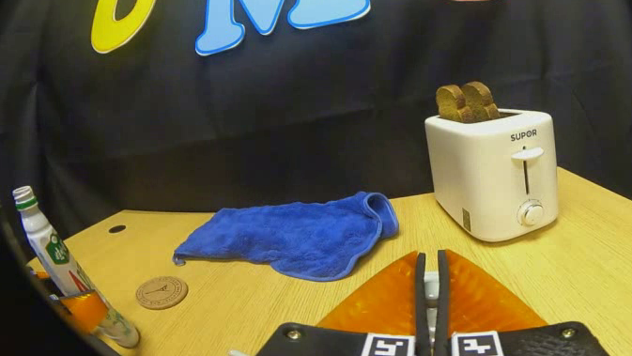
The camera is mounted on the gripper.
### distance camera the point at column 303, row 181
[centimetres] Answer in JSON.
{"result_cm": 57.5}

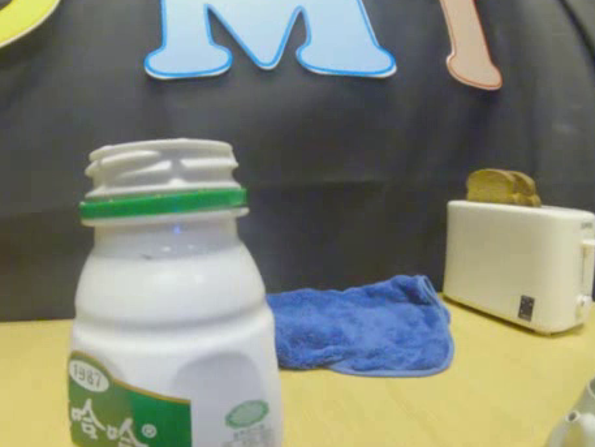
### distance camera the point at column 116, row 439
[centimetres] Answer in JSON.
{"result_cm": 7.1}

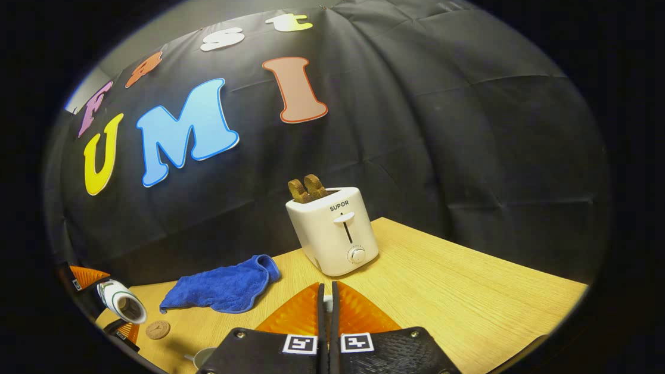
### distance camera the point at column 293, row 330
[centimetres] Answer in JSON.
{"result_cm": 6.7}

